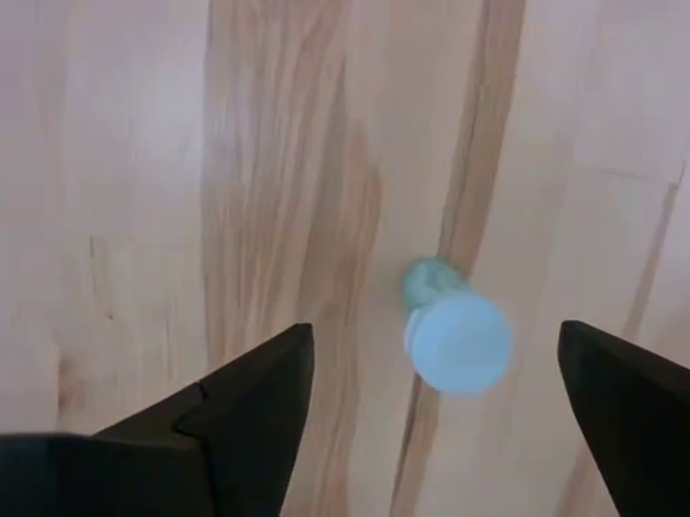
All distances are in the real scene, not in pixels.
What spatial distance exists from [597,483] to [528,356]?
70 mm

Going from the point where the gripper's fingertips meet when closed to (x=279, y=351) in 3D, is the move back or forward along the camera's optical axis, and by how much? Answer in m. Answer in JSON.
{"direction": "back", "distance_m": 0.018}

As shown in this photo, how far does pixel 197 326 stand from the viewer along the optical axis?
183 millimetres

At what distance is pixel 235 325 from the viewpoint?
18.2 centimetres

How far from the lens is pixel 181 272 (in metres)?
0.179

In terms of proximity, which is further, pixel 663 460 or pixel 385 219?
pixel 385 219

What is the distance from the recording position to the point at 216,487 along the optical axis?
63 mm

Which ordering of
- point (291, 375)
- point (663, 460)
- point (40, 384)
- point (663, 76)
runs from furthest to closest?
point (40, 384), point (663, 76), point (291, 375), point (663, 460)

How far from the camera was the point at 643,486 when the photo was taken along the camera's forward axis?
0.071 metres

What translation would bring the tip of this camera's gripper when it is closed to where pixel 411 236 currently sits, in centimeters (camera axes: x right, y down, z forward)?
(0.4, -2.8, 6.6)

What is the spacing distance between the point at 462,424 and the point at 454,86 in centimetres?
13.3

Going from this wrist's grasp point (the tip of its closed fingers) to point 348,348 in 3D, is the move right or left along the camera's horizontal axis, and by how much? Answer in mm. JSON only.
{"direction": "left", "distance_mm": 20}

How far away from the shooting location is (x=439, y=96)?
164 millimetres

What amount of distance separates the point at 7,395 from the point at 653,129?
0.871ft

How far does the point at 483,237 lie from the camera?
6.82 inches

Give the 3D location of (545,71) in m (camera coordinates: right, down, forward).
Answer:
(0.072, -0.068, 0.161)

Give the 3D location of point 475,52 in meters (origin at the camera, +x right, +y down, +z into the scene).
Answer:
(0.046, -0.073, 0.161)

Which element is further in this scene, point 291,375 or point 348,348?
point 348,348

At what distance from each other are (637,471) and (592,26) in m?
0.152

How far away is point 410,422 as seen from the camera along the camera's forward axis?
0.188 metres

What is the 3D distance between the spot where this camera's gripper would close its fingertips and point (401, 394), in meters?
0.086

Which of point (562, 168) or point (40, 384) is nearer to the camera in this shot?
point (562, 168)

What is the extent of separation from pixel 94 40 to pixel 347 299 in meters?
0.123

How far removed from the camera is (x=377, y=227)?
0.570 feet

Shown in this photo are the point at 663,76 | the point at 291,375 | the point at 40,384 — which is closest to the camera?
the point at 291,375

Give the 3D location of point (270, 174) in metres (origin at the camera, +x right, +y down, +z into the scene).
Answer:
(-0.026, -0.030, 0.171)

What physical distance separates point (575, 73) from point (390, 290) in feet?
0.344
